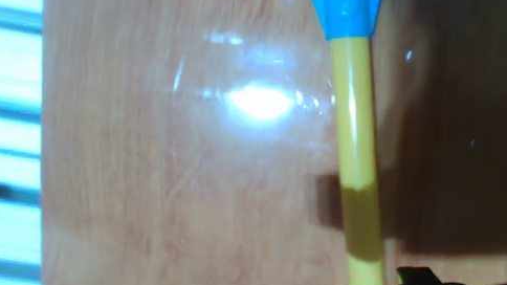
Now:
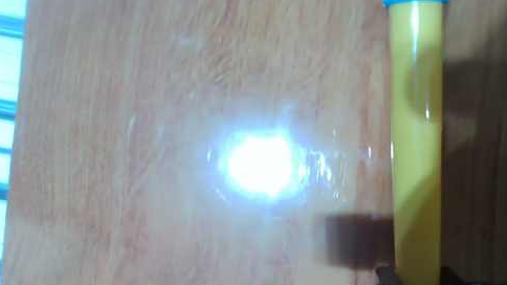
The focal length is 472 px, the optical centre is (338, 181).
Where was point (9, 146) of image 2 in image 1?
[37, 151]
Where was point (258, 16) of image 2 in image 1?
[296, 8]
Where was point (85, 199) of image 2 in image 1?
[122, 204]
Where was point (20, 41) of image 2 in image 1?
[39, 38]
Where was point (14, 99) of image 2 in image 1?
[37, 100]
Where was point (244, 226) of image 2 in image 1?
[287, 227]
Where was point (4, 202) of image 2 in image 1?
[38, 209]
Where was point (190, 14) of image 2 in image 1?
[222, 7]
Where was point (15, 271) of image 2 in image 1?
[56, 277]
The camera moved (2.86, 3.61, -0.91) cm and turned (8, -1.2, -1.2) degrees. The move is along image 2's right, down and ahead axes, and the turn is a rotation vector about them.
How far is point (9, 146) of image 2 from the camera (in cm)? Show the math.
Match in image 1: (37, 151)
Lens distortion: small
Corrected for the turn = (37, 151) rotated by (-8, 1.2, 1.2) degrees = (51, 211)
Disparity in y = 211 - 146 = 65 px
Pixels from centre = 211 - 181 = 30 px
Depth = (focal length · move down - pixels from centre · move ahead) / disparity = (472 · 3.61 - 30 · (-0.91)) / 65 = (1703.92 - (-27.3)) / 65 = 1731.22 / 65 = 26.6 cm
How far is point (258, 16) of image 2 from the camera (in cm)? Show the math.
Match in image 1: (296, 8)
Lens distortion: small
Corrected for the turn = (296, 8) rotated by (-8, 1.2, 1.2) degrees = (310, 79)
Disparity in y = 79 - 16 = 63 px
Pixels from centre = 79 - 181 = -102 px
Depth = (focal length · move down - pixels from centre · move ahead) / disparity = (472 · 3.61 - (-102) · (-0.91)) / 63 = (1703.92 - 92.82) / 63 = 1611.1 / 63 = 25.6 cm
